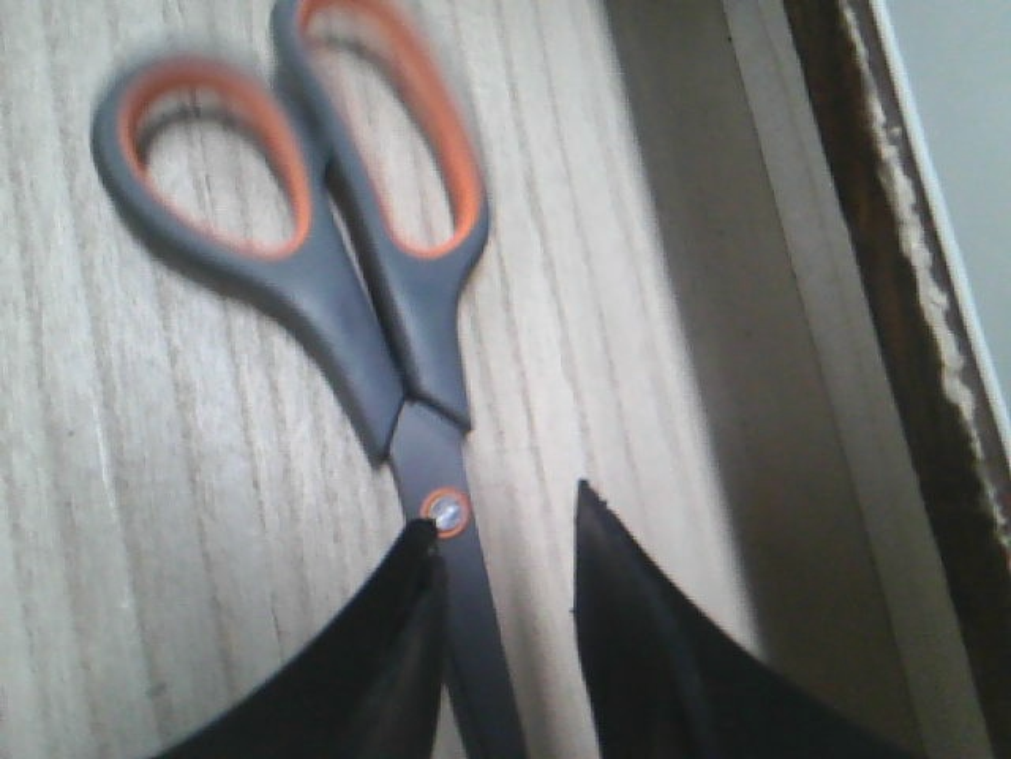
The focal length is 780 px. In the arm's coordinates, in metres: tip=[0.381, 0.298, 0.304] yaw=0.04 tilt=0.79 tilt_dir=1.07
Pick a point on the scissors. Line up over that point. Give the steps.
Scissors: pixel (384, 343)
Going straight down, the gripper lands at: (387, 586)
Offset right in the image: about -0.003 m
Offset up in the image: about 0.055 m
Image right, in the arm's axes = (cos(yaw), sin(yaw)) = (cos(0.04), sin(0.04)) = (0.999, 0.040)
Image up, in the arm's axes = (-sin(yaw), cos(yaw)) = (-0.040, 0.999)
Move = offset right * image right + offset up * image up = -0.003 * (0.999, 0.040) + 0.055 * (-0.040, 0.999) = (-0.005, 0.055) m
New position = tip + move = (0.381, 0.298) + (-0.005, 0.055) = (0.376, 0.353) m
Length of the move = sqrt((-0.005)^2 + 0.055^2) = 0.055 m
Lined up before the move (within 0.02 m)? 0.055 >= 0.02, so no
